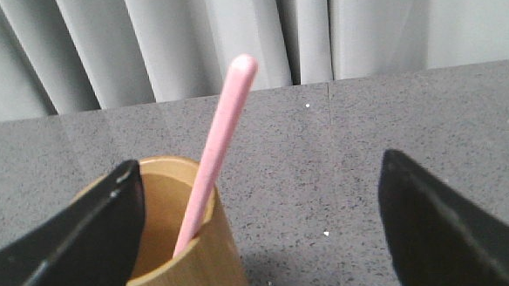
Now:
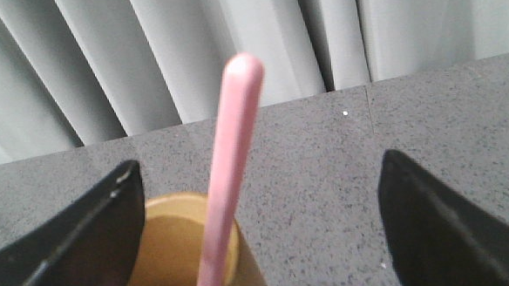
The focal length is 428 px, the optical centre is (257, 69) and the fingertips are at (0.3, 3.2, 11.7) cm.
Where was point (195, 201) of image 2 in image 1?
[180, 164]
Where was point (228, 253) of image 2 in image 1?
[206, 213]
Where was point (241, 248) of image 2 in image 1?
[216, 211]
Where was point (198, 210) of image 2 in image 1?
[181, 171]
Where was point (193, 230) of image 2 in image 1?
[175, 188]
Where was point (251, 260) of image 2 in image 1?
[224, 221]
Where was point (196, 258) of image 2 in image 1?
[176, 212]
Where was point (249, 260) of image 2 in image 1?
[222, 221]
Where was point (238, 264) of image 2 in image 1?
[212, 223]
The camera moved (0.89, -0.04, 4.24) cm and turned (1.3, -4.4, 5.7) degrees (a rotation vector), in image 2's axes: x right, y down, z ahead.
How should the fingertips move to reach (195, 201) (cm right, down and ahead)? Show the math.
Same point in image 1: (180, 164)
Lens distortion: small
Corrected for the turn = (180, 164) rotated by (-1.3, 4.4, -5.7) degrees = (223, 179)
Disparity in x = 223 - 195 = 28 px
Pixels from centre = 223 - 257 = -34 px
Depth = (focal length · move right - pixels from centre · move ahead) / disparity = (428 · 0.89 - (-34) · 4.24) / 28 = (380.92 - (-144.16)) / 28 = 525.08 / 28 = 18.8 cm
Right of the camera = (x - centre x) · depth / focal length = (195 - 257) · 18.8 / 428 = -2.7 cm
Down from the camera = (y - centre y) · depth / focal length = (201 - 69) · 18.8 / 428 = 5.8 cm
Offset = (right, down, depth) - fingertips = (-2.7, 5.8, 18.8) - (0.3, 3.2, 11.7) = (-3.0, 2.6, 7.1) cm
Between the fingers? no
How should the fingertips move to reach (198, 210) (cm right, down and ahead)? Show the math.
Same point in image 1: (181, 171)
Lens distortion: small
Corrected for the turn = (181, 171) rotated by (-1.3, 4.4, -5.7) degrees = (225, 186)
Disparity in x = 225 - 198 = 27 px
Pixels from centre = 225 - 257 = -32 px
Depth = (focal length · move right - pixels from centre · move ahead) / disparity = (428 · 0.89 - (-32) · 4.24) / 27 = (380.92 - (-135.68)) / 27 = 516.6 / 27 = 19.1 cm
Right of the camera = (x - centre x) · depth / focal length = (198 - 257) · 19.1 / 428 = -2.6 cm
Down from the camera = (y - centre y) · depth / focal length = (210 - 69) · 19.1 / 428 = 6.3 cm
Offset = (right, down, depth) - fingertips = (-2.6, 6.3, 19.1) - (0.3, 3.2, 11.7) = (-2.9, 3.1, 7.4) cm
Between the fingers? no
